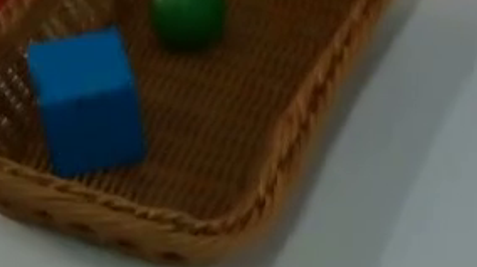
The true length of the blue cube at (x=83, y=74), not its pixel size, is 0.07 meters.
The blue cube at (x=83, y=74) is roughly 0.05 meters across.
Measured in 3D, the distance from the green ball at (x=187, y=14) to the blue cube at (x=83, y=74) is 0.10 meters.
